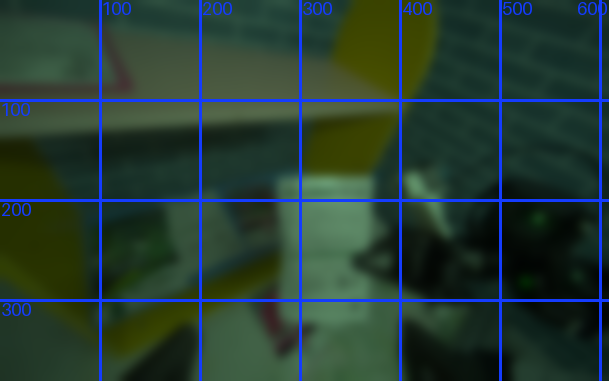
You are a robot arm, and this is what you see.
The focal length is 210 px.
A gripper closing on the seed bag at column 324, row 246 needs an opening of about 10.0 centimeters.
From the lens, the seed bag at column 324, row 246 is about 24.7 centimeters away.
